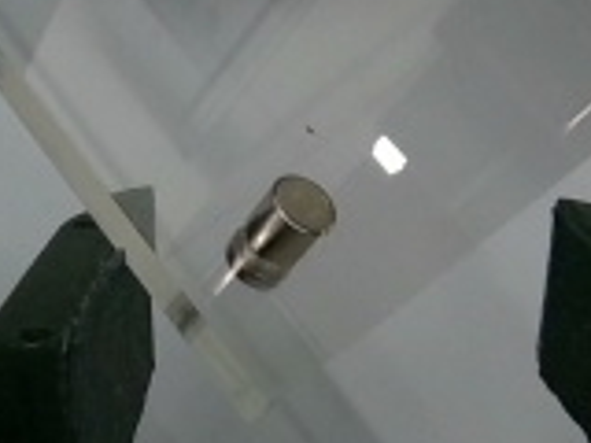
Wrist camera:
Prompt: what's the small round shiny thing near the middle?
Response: a short metal cylinder

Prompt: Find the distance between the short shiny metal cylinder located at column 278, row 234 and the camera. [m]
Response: Its depth is about 0.134 m.

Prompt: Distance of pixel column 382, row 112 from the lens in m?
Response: About 0.168 m.

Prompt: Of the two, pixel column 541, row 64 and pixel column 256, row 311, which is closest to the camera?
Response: I'd say pixel column 256, row 311.

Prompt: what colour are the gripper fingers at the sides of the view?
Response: very dark green, almost black

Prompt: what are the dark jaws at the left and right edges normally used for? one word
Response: gripping

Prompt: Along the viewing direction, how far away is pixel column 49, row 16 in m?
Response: 0.150 m or so.

